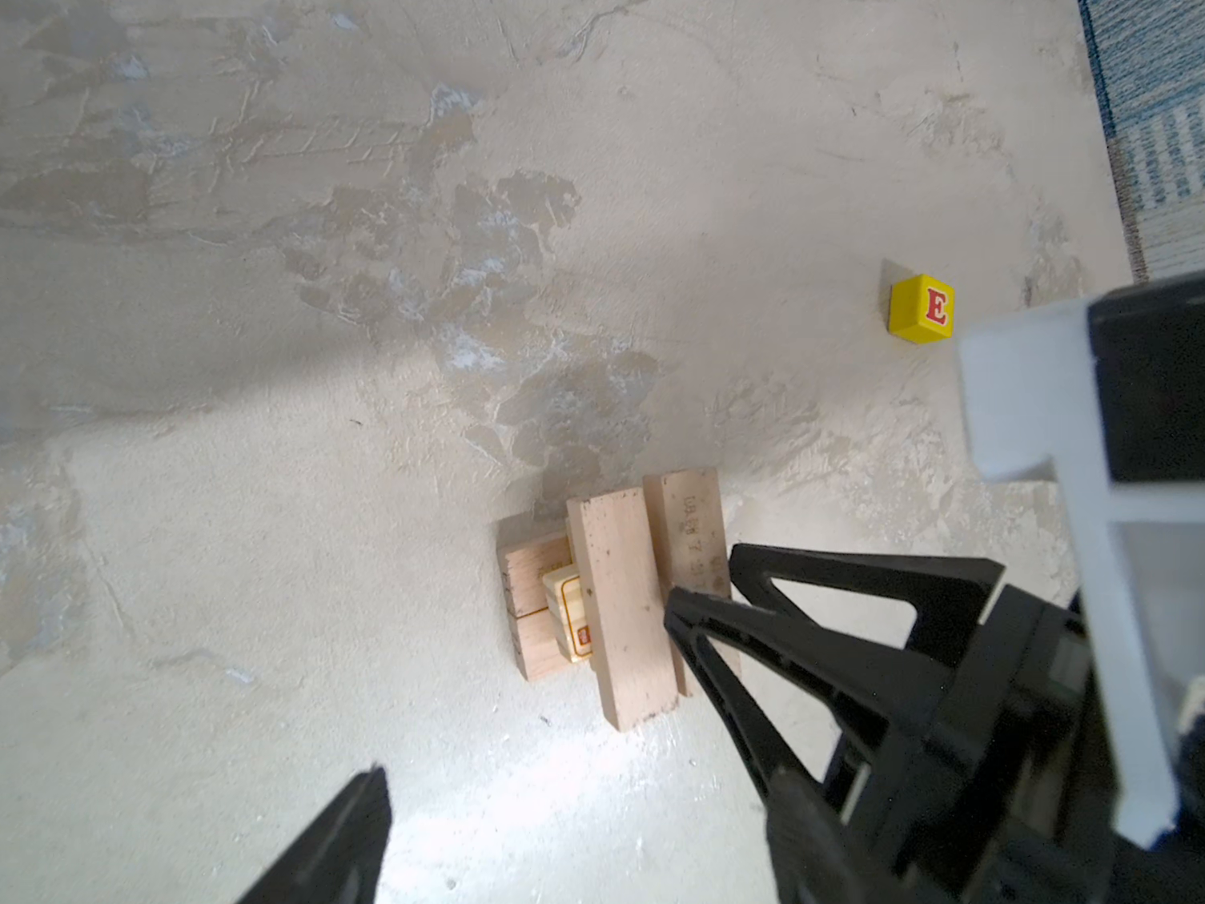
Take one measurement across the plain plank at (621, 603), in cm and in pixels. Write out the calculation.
Actual size ≈ 7.4 cm
Edges: (604, 495), (641, 721)
Size in the image = sqrt((641 - 604)^2 + (721 - 495)^2) = 229 px
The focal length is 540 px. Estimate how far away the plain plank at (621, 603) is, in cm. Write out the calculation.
Depth = focal length * actual size / size in the image = 540 * 7.4 / 229 = 17.4 cm
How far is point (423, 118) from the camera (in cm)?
22.6
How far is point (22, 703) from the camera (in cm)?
17.0
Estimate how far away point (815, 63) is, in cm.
31.2
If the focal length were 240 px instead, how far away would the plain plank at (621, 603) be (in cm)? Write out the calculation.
Depth = focal length * actual size / size in the image = 240 * 7.4 / 229 = 7.8 cm
